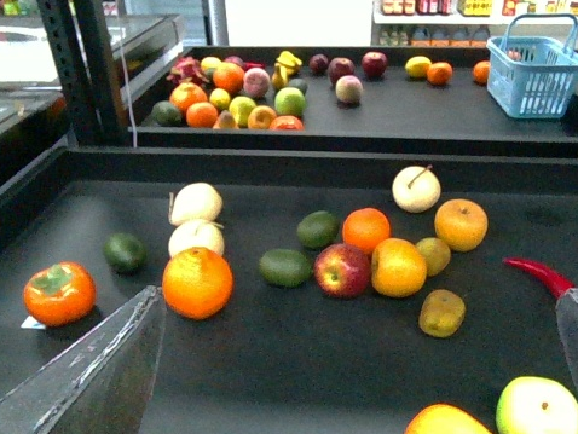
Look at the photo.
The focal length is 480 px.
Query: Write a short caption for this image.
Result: Colourful fruit laid out on black display surfaces.
Query: How far away from the viewer does the point at [316, 376] sit? Round it. Tell me briefly.
Result: Looks like 0.60 meters.
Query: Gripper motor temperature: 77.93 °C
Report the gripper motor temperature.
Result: The gripper motor temperature is 77.93 °C.
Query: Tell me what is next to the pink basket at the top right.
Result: The basket is light blue, not pink; orange fruit is beside it.
Query: Estimate how far from the lens the black shelf at [295, 386] is. Round it. Tell me briefly.
Result: It's roughly 0.59 meters from the lens.
Query: Can you tell me which is farther away, the point at [333, 51] or the orange at [197, 283]? Tell me briefly.
Result: Probably the point at [333, 51].
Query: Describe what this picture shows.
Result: Assorted fruit, including oranges, pale pears and a red apple, is spread over a black surface, with more fruit and a basket on another black surface behind and stocked shelves in the background.
